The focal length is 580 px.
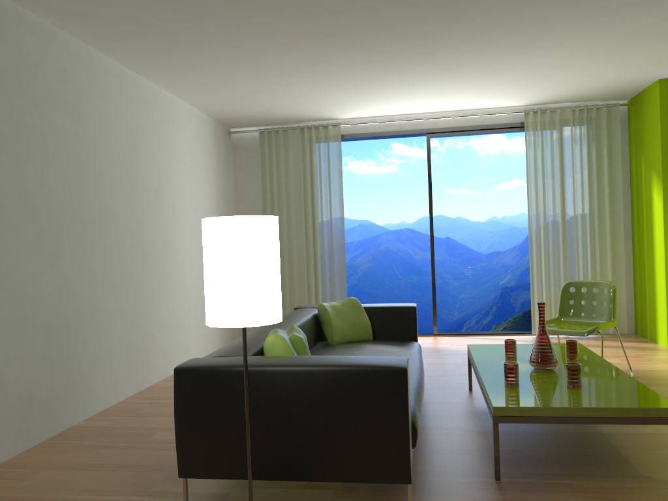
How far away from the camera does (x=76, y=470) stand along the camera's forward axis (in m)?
3.04

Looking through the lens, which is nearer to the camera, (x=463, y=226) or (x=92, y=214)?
(x=92, y=214)

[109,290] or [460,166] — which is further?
[460,166]

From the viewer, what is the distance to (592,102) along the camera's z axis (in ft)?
21.4

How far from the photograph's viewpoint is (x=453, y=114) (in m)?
6.84

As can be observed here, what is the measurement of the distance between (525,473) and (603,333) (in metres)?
4.26

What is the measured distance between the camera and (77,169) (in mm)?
3981

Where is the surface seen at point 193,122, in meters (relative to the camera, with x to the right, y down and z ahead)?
(-1.47, -1.33, 6.04)

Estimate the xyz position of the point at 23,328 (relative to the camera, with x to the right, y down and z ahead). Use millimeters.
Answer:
(-1823, 457, 3393)

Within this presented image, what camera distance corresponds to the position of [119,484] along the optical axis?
2.83 metres

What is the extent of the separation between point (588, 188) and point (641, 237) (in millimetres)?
766

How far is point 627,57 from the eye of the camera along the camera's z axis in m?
4.93

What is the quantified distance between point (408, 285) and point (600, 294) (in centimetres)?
839

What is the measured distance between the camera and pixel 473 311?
12871 millimetres

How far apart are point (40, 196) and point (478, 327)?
1075 centimetres

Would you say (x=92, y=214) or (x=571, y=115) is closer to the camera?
(x=92, y=214)

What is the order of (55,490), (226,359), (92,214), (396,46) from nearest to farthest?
(226,359) < (55,490) < (92,214) < (396,46)

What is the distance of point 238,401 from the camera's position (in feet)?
8.02

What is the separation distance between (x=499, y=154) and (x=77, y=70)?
10.2 meters

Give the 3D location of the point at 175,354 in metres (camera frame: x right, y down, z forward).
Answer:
(-1.48, 0.97, 5.40)

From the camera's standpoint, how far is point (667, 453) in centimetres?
295

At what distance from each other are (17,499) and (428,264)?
36.0 feet

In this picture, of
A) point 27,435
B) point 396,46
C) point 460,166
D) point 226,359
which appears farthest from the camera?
point 460,166
